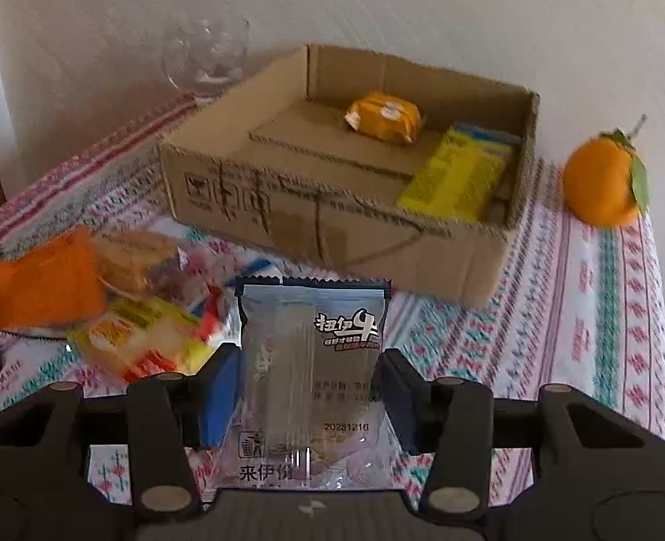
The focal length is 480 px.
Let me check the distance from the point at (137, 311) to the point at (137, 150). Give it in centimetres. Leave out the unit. 24.9
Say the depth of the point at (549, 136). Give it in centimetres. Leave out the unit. 46.8
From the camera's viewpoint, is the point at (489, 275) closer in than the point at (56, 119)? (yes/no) yes
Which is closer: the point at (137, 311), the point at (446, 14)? point at (137, 311)
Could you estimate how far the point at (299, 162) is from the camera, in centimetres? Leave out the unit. 42.1
